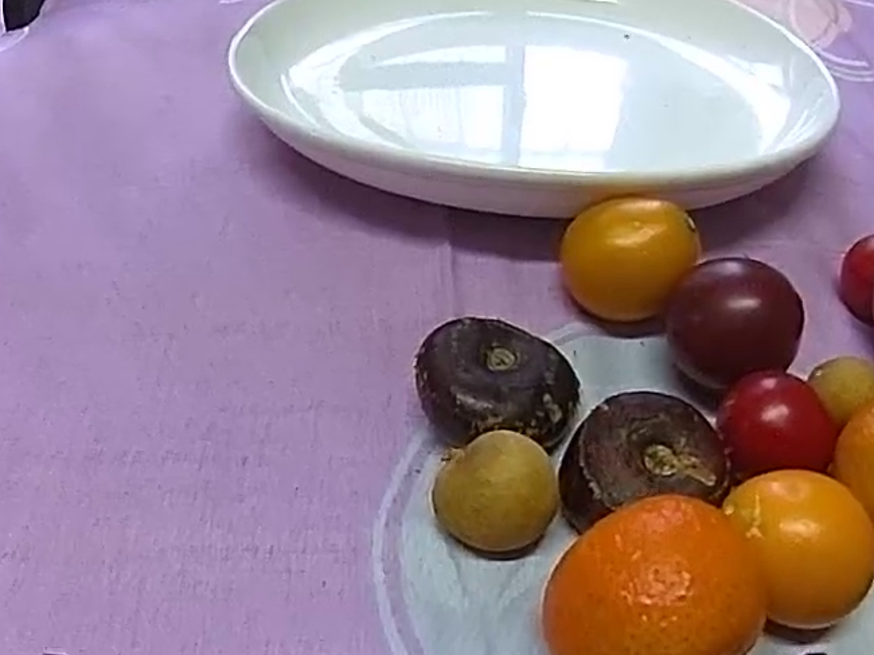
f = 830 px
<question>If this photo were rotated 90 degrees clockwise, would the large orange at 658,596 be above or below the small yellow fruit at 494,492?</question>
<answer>below</answer>
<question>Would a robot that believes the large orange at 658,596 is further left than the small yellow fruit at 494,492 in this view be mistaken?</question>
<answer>yes</answer>
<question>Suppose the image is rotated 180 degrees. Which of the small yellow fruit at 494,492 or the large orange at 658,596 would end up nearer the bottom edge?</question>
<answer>the small yellow fruit</answer>
